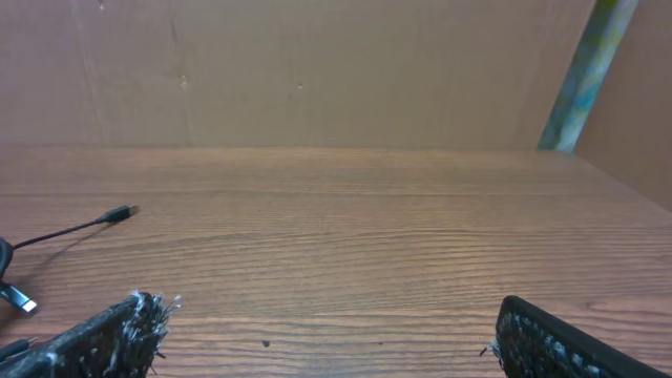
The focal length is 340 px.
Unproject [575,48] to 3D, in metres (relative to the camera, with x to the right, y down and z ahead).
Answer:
(0.423, -0.241, 0.587)

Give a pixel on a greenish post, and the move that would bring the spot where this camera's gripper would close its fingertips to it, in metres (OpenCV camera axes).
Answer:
(588, 63), offset (0.457, -0.256, 0.507)

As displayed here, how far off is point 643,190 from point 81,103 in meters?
0.928

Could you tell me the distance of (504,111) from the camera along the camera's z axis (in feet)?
2.081

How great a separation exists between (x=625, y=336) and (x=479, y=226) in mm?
176

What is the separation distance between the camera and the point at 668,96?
1.665 ft

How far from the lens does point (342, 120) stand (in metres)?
0.616

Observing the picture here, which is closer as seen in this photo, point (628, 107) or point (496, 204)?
point (496, 204)

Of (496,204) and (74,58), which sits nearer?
(496,204)

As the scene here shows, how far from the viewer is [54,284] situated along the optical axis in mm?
324

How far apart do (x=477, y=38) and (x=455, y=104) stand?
113 mm

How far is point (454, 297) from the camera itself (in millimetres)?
334

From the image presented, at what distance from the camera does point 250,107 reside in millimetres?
590

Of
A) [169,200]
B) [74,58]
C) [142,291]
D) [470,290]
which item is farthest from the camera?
[74,58]

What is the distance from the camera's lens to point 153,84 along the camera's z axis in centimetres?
55.8

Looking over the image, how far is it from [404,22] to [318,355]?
0.498 metres

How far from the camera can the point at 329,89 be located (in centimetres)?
58.6

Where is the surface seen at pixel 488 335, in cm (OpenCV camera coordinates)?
(13.7, 13.0, 29.8)
